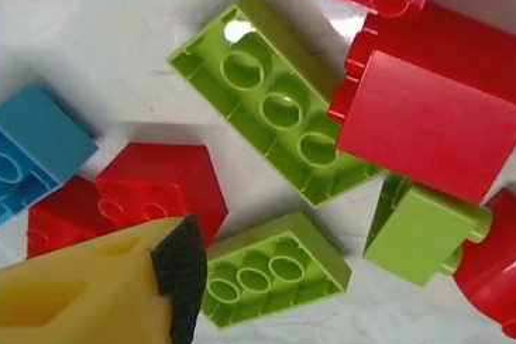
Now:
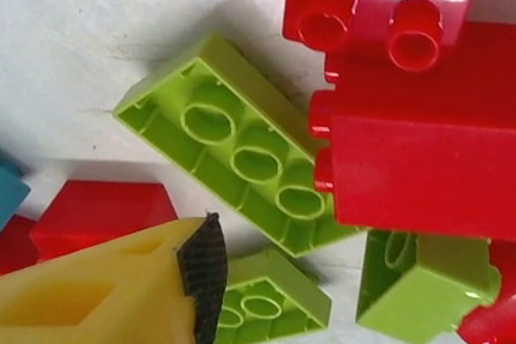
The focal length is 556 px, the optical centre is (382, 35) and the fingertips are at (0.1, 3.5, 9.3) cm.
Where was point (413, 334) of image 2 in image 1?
[415, 275]
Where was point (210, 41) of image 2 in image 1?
out of view
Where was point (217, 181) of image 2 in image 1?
[248, 127]
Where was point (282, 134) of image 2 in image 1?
[303, 80]
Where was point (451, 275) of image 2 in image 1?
[440, 200]
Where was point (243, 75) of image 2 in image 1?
[272, 28]
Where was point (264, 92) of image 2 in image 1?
[290, 45]
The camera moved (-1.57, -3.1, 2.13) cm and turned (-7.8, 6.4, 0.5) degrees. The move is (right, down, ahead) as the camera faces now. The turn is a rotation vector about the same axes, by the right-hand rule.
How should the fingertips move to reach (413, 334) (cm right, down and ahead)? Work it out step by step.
In image 1: (415, 275)
Lens distortion: small
With the camera's turn undone = (415, 275) rotated by (7.8, -6.4, -0.5) degrees = (354, 190)
Disparity in y = 190 − 334 = -144 px
Pixels from centre = 190 − 35 = 155 px
Depth = (focal length × move down − pixels from centre × move ahead) / disparity = (556 × (-3.1) − 155 × 2.13) / (-144) = (-1723.6 − 330.15) / (-144) = -2053.75 / (-144) = 14.3 cm
Right of the camera = (x − centre x) × depth / focal length = (413 − 382) × 14.3 / 556 = 0.8 cm
Down from the camera = (y − centre y) × depth / focal length = (334 − 35) × 14.3 / 556 = 7.7 cm
From the fingertips = (right, down, depth) − fingertips = (0.8, 7.7, 14.3) − (0.1, 3.5, 9.3) = (0.7, 4.2, 5.0) cm
If I closed now, would that point be between the fingertips? no
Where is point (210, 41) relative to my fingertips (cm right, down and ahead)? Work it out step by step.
In image 1: out of view, so can't triangulate
Depth by eye ≈ 12.0 cm
Right of the camera = (x − centre x) × depth / focal length = (210 − 382) × 12.0 / 556 = -3.7 cm
Down from the camera = (y − centre y) × depth / focal length = (41 − 35) × 12.0 / 556 = 0.1 cm
From the fingertips = (right, down, depth) − fingertips = (-3.7, 0.1, 12.0) − (0.1, 3.5, 9.3) = (-3.8, -3.4, 2.7) cm
If I closed now, would that point be between the fingertips? no
